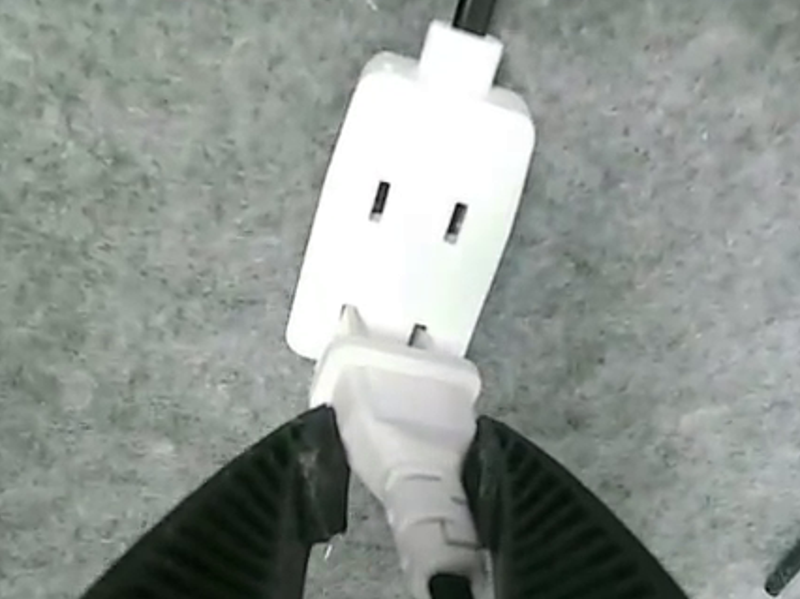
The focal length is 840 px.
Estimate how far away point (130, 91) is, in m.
0.128
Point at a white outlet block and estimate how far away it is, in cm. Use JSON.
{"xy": [421, 190], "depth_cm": 12.7}
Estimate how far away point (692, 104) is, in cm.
13.0
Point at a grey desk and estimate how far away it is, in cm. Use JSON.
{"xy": [59, 134], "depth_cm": 13.1}
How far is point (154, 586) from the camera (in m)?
0.088
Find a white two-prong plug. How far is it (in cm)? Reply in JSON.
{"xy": [395, 406], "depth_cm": 12.2}
